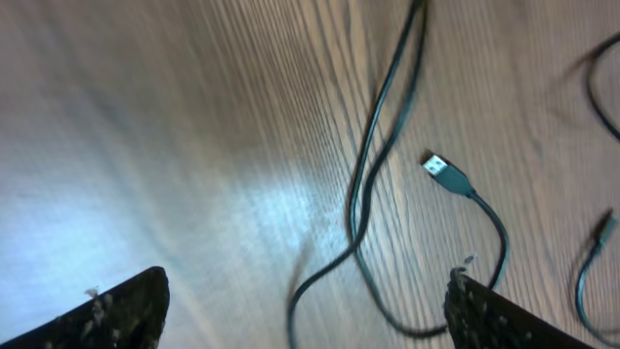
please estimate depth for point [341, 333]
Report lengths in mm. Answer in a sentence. Point [341, 333] lies at roughly 250mm from the camera.
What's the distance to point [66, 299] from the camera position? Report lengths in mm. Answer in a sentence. Along the camera's viewing axis, point [66, 299] is 205mm out.
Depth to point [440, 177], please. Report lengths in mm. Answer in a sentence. Relative to the camera, point [440, 177] sits at a depth of 237mm.
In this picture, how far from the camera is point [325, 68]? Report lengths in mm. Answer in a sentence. The photo places point [325, 68] at a depth of 209mm.
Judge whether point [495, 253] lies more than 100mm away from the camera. yes
